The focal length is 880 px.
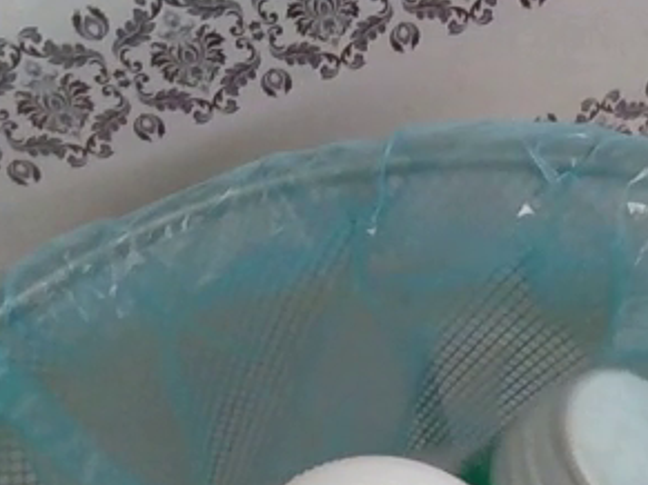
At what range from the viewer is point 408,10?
381 mm

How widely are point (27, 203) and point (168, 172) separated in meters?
0.07

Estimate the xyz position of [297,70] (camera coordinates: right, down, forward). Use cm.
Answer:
(-1.1, -7.5, 39.2)

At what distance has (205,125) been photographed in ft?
1.32

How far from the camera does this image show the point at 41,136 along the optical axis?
388 millimetres

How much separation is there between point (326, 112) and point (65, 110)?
114mm

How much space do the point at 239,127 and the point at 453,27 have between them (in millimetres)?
105

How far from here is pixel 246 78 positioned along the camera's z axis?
39.0 centimetres

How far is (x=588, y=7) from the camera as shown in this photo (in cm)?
39.8

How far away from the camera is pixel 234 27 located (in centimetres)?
37.1

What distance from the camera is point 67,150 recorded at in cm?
39.6

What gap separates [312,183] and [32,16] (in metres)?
0.21

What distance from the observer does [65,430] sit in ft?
0.65

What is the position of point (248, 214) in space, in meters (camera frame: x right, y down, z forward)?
(-0.016, -0.006, 0.190)

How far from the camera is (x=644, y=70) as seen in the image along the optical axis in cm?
43.1

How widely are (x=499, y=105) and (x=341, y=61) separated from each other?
8.6 centimetres

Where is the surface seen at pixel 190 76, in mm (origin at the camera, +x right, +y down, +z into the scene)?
(-56, -70, 383)
